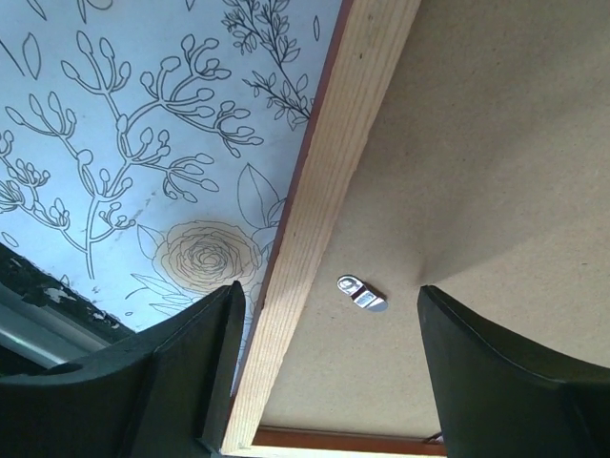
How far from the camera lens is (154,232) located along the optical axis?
148mm

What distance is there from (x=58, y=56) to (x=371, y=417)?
20.6cm

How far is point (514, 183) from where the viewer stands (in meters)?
0.127

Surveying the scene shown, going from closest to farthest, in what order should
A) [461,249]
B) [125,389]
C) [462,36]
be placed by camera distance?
[125,389], [462,36], [461,249]

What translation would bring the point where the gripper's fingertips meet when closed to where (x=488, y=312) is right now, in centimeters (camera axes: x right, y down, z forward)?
(6.7, 1.4, 1.6)

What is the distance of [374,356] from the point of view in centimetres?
18.3

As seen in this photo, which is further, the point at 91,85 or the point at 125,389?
the point at 91,85

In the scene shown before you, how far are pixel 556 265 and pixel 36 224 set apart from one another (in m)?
0.188

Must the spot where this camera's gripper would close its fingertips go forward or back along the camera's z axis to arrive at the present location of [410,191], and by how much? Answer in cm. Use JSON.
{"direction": "back", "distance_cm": 1.9}

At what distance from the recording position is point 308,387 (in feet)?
0.649

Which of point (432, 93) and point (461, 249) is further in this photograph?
point (461, 249)

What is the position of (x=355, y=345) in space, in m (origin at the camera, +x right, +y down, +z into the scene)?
(0.022, 0.051, 0.178)

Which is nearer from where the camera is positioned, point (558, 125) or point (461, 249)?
point (558, 125)

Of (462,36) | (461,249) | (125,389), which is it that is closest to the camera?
(125,389)

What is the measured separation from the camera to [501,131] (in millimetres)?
117

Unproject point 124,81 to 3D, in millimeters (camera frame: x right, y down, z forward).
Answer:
(-49, -40, 116)

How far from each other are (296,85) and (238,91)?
0.016 meters

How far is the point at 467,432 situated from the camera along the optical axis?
0.088 metres

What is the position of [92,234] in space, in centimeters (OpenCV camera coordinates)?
(-7.4, 0.2, 14.8)

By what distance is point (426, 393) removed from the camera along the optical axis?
0.205 m

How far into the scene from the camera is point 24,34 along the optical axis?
10.9 centimetres

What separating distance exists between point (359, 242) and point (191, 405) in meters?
0.074

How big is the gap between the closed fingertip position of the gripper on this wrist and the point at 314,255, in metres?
0.021

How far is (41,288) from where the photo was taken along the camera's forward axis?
0.167m

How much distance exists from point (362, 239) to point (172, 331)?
0.233 ft

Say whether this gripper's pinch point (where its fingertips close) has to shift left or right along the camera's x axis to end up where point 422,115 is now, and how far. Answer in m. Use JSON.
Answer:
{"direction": "right", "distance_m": 0.025}

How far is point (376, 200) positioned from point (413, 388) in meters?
0.118
